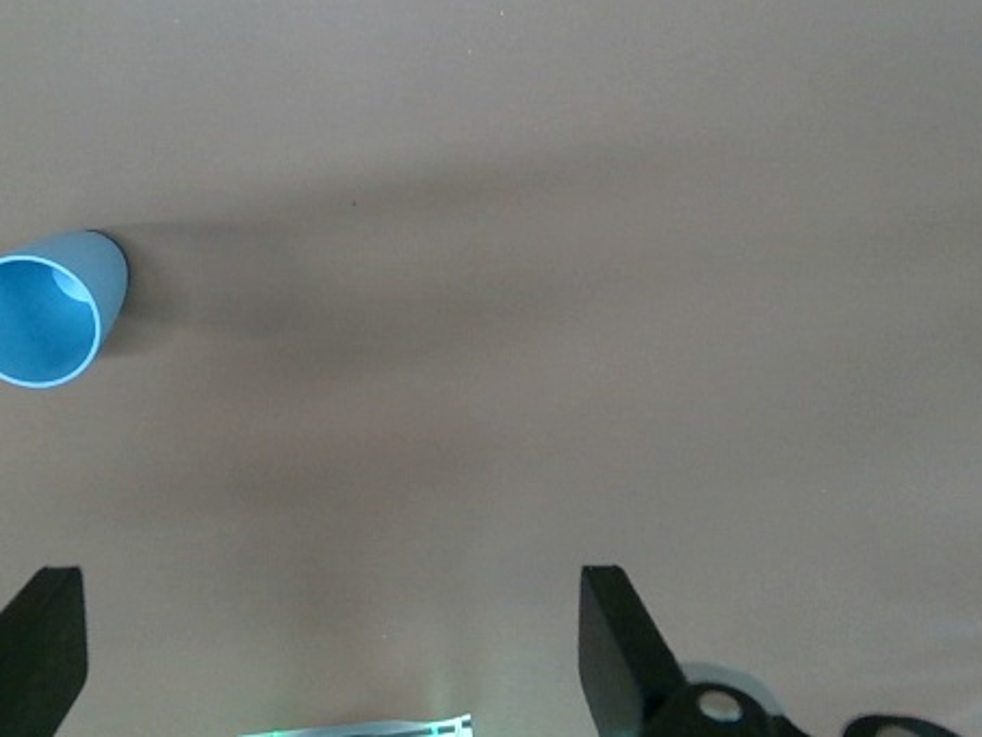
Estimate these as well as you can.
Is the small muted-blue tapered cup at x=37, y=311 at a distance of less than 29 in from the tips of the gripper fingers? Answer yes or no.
yes
